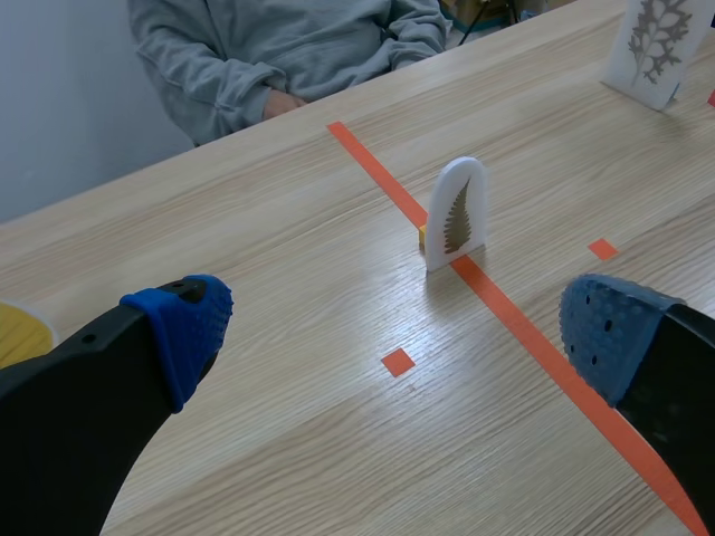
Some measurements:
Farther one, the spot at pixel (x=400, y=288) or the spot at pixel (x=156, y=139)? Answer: The spot at pixel (x=156, y=139)
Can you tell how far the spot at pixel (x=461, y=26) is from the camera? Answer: About 2092 mm
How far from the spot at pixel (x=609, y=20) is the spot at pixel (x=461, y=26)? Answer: About 1675 mm
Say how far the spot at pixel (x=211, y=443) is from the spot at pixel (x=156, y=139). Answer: About 865 mm
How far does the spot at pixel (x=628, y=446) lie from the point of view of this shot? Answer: About 295 mm
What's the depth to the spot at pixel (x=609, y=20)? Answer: About 642 mm
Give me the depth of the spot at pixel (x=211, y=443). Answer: About 326 mm
